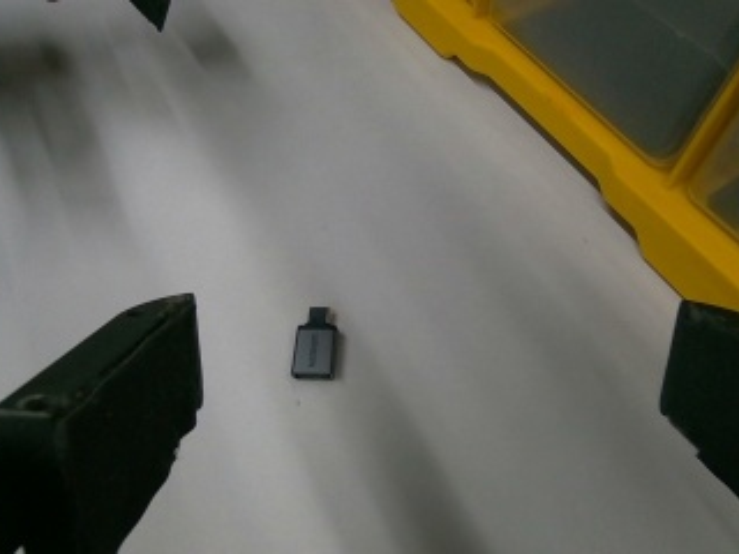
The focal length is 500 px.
Not the length, the width: how wide is the small dark adapter at <315, 352> (centimetres)?
1.4 cm.
How long would the small dark adapter at <315, 352> be if I held it up to a ruler (centimetres)?
2.6 cm.
Camera-to-small dark adapter at <315, 352> range (centimetres)?
17.5 cm.
